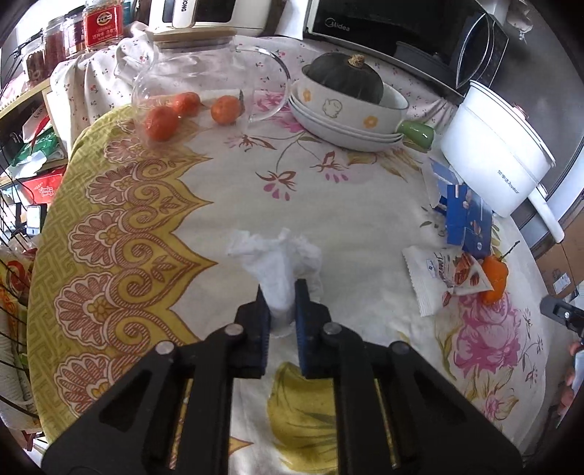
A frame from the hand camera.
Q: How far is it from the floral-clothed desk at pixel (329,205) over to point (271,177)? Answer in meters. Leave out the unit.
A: 0.059
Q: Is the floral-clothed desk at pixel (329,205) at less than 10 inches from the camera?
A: yep
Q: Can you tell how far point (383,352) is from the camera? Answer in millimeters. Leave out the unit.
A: 68
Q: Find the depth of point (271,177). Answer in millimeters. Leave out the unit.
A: 206
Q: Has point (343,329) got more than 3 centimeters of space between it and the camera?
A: yep
